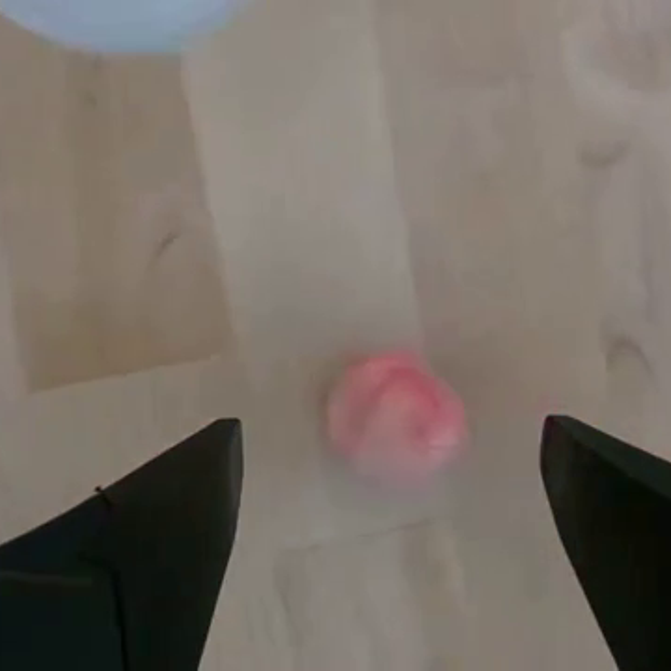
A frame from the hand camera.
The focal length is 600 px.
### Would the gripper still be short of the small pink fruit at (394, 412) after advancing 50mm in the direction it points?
No

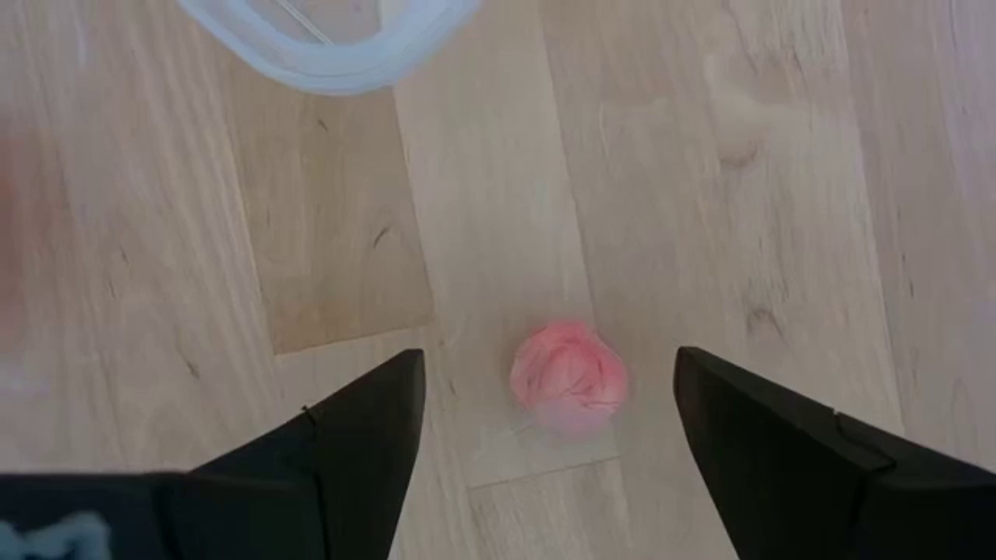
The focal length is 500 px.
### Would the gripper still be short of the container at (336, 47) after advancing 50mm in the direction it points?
Yes

